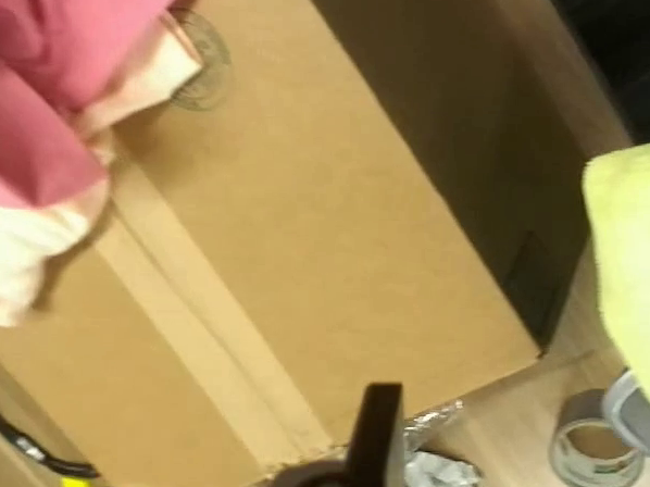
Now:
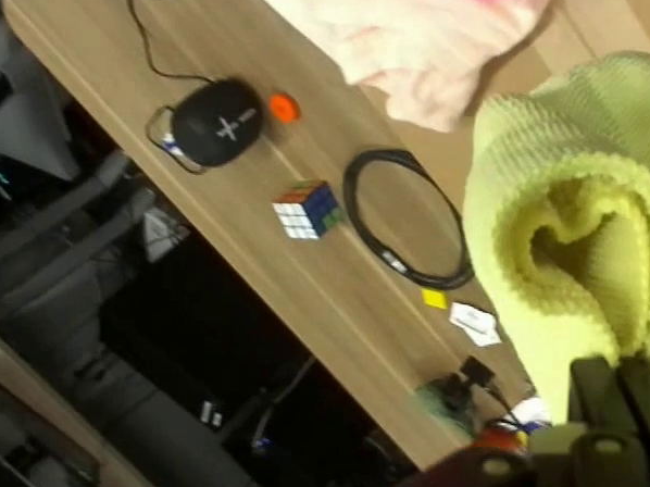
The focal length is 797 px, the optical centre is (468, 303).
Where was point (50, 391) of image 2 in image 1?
out of view
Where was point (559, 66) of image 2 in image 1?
[120, 266]
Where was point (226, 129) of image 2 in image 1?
out of view
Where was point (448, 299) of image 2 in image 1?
out of view
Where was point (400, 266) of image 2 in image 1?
[37, 454]
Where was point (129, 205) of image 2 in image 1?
out of view
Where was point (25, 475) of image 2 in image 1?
out of view
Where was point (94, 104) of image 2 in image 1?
out of view
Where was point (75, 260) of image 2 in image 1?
out of view
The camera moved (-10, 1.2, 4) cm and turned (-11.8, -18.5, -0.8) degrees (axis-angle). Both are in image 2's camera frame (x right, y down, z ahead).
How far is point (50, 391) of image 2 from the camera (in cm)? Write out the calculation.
Match in image 1: out of view, so can't triangulate
Depth ≈ 253.0 cm
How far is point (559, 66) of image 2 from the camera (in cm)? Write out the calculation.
Match in image 1: (120, 266)
Lens distortion: small
With the camera's turn undone = (120, 266) rotated by (11.8, 18.5, 0.8) degrees = (394, 103)
Disparity in x = 394 - 559 = -165 px
Pixels from centre = 394 - 468 = -74 px
Depth = (focal length · move right - pixels from centre · move ahead) / disparity = (797 · (-10) - (-74) · 4) / (-165) = (-7970 - (-296)) / (-165) = -7674 / (-165) = 46.5 cm
